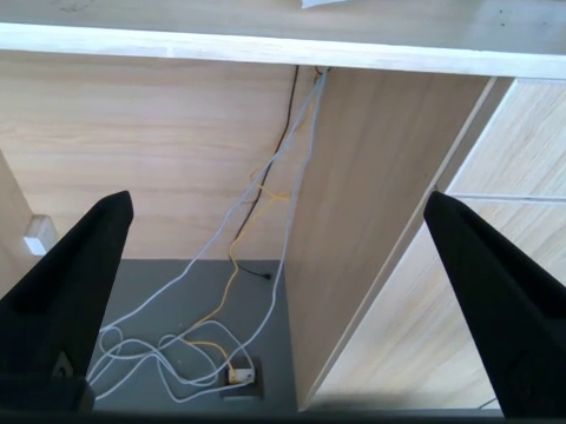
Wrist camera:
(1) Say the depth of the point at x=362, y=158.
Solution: 65.0 cm.
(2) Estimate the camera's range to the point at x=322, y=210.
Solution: 85.7 cm.
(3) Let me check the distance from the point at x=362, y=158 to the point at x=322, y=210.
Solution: 22.8 cm.
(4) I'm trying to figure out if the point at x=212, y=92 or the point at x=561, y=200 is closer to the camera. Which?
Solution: The point at x=561, y=200.
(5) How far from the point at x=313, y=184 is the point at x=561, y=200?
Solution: 59.6 cm.
